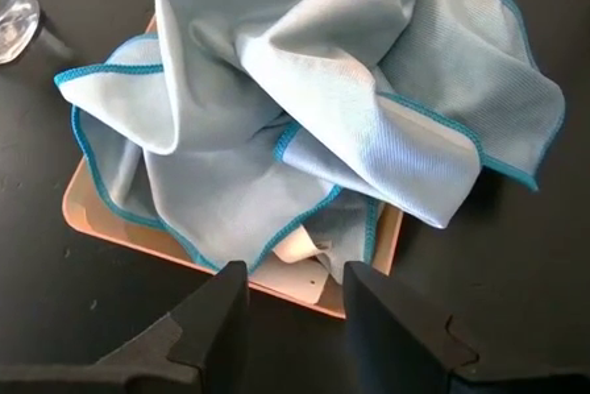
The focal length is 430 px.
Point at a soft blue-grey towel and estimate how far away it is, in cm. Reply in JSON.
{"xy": [328, 88], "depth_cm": 17.7}
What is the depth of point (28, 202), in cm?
32.2
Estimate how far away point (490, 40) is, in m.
0.21
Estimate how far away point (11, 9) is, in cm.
35.5
